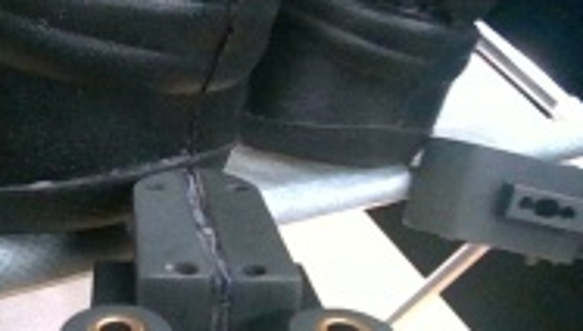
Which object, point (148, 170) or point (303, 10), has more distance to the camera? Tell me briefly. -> That's point (303, 10).
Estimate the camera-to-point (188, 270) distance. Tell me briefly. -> Estimated at 8.3cm.
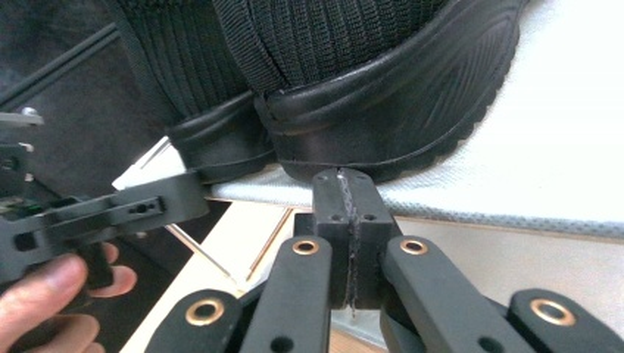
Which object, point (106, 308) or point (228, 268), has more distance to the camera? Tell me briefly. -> That's point (106, 308).
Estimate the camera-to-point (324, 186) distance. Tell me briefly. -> Estimated at 9.8cm.
